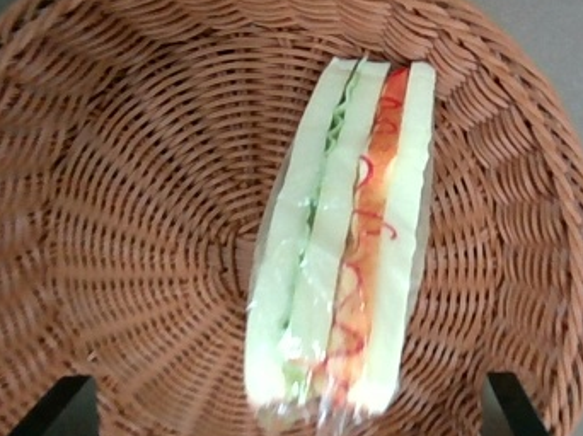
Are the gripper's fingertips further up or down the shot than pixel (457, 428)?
up
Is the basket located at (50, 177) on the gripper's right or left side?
left
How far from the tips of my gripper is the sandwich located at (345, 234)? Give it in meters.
0.071 m
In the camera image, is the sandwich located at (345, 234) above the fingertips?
yes
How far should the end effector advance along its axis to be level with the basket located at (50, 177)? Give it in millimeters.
152 mm
